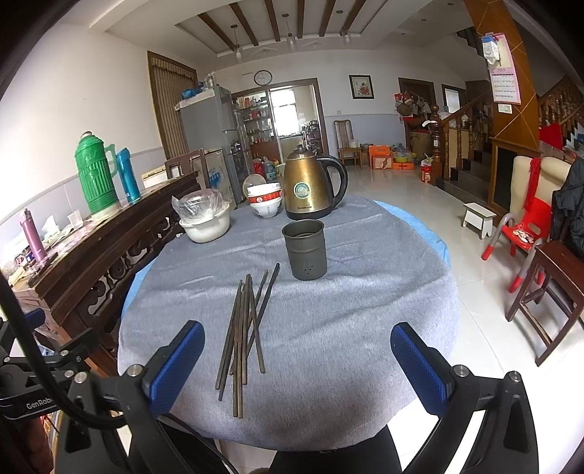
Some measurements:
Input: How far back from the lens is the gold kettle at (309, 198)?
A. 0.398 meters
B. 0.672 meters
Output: B
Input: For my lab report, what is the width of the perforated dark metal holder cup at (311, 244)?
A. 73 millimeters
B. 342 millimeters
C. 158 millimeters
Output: A
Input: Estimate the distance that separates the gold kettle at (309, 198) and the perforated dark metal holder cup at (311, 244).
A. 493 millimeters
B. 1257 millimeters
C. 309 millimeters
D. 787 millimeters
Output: C
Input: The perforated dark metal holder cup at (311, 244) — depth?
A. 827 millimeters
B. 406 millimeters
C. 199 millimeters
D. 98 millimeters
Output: B
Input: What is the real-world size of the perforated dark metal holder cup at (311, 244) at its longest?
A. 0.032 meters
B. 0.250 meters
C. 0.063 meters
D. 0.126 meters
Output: D
